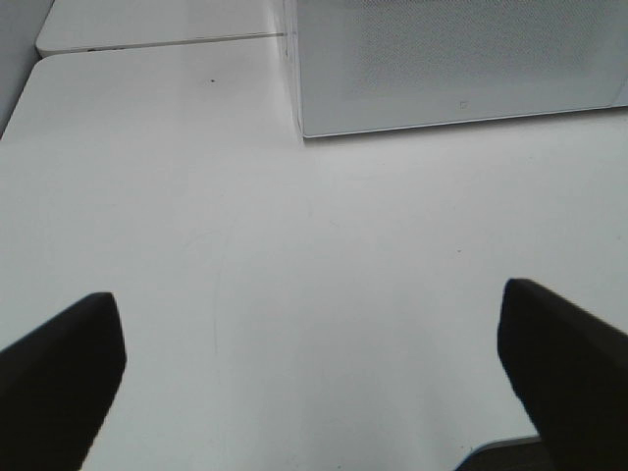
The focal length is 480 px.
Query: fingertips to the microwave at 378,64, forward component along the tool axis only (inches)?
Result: 15.3 inches.
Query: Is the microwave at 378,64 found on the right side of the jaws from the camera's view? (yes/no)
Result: Yes.
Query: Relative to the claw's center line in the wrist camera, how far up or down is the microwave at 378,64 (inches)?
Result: 1.6 inches up.
